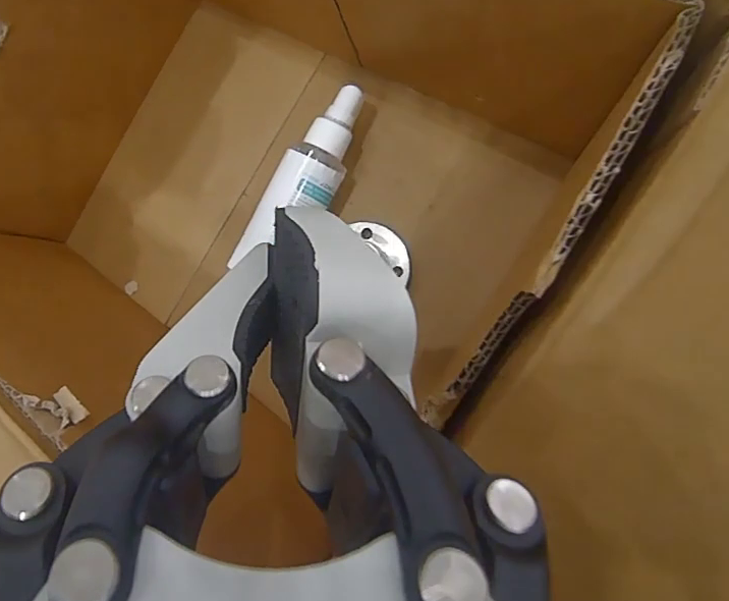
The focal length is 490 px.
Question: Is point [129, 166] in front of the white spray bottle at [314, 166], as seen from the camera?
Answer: no

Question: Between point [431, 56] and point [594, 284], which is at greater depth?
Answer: I'd go with point [431, 56].

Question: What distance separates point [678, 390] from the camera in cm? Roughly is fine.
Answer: 11 cm.

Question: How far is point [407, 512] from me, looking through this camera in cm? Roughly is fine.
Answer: Close to 7 cm.

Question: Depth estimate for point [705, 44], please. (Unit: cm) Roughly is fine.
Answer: The depth is 14 cm.

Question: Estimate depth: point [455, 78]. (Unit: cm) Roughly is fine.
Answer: That's 25 cm.

